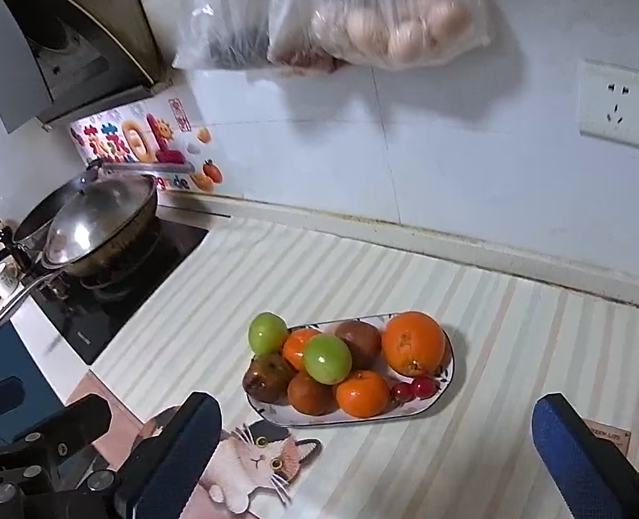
Query: Which lies at a shorter distance from the camera: the point at (474, 276) or the lidded wok at pixel (97, 226)? Answer in a sentence.
Result: The point at (474, 276) is nearer.
Query: Estimate depth: the white oval plate at pixel (445, 363). In centimeters, please. Tell me briefly.
Result: 46.5 cm or so.
Query: By how much does the camera's distance to the point at (462, 240) exceed its distance to the cat-shaped mat at pixel (257, 459) (centimeters)? Answer in a sentence.
Result: The gap is 13.1 cm.
